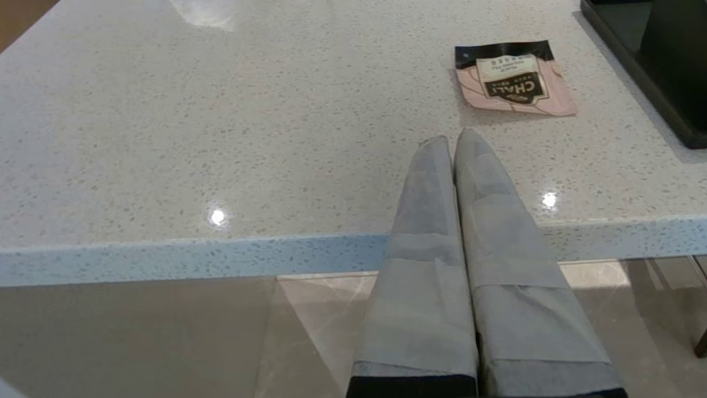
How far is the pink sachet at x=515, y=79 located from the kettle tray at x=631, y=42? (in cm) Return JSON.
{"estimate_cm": 12.5}
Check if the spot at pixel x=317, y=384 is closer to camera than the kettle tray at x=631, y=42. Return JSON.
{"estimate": false}
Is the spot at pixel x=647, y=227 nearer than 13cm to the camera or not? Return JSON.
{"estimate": false}
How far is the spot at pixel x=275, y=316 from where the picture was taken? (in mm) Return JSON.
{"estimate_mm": 1320}
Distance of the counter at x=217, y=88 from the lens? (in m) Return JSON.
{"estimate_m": 0.456}
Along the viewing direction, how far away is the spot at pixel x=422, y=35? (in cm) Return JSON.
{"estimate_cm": 48.6}
